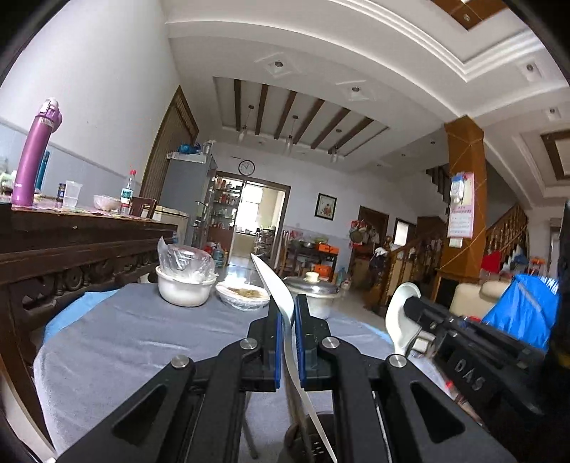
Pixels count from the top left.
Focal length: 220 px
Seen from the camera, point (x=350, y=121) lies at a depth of 292.2 cm.
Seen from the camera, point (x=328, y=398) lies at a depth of 28.4 cm.
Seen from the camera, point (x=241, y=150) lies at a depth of 464.3 cm.
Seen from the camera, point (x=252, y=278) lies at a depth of 395.5 cm.
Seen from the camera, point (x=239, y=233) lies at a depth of 503.5 cm.
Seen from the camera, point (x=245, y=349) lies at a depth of 7.5 cm.
